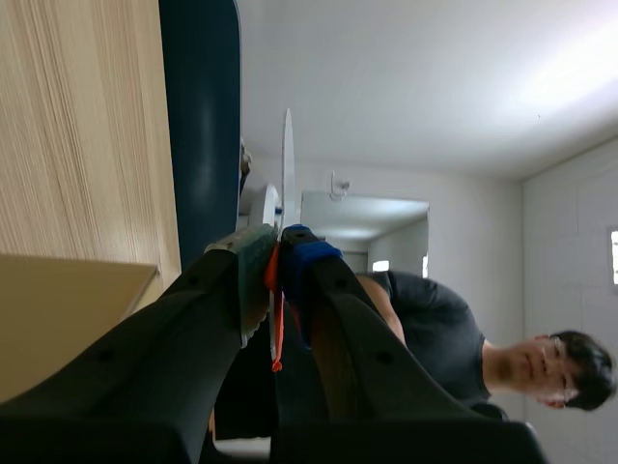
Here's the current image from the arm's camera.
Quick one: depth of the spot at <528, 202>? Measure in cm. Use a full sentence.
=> The spot at <528, 202> sits 252.5 cm from the camera.
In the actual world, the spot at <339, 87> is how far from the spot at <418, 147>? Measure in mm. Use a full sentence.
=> The segment joining the spot at <339, 87> and the spot at <418, 147> has a length of 768 mm.
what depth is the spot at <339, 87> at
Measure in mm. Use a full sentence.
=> The spot at <339, 87> appears at a camera distance of 1682 mm.
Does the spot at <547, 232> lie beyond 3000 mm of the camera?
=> No
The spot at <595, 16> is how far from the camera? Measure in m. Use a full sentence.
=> Seen from the camera, the spot at <595, 16> lies at a depth of 1.154 m.
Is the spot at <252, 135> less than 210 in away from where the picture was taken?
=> Yes
